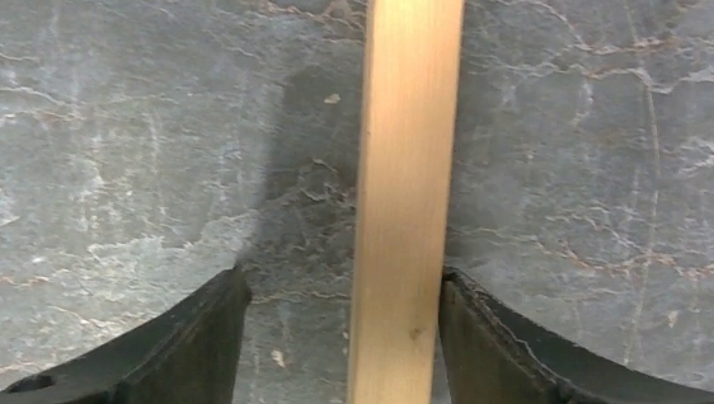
Depth of point (499, 366) from the viewer (metres)? About 0.089 m
Camera-to-point (605, 186) range (metres)? About 0.157 m
Give the depth of point (102, 148) relative to the camera. Give it in metres. About 0.143 m
i need the depth for point (602, 32)
Give it in metres. About 0.149 m
Camera-to-point (672, 184) range (metres)? About 0.158 m
Estimate depth: point (280, 248). Give it in metres. About 0.151 m
please estimate depth for point (153, 163)
Give it in metres. About 0.145 m
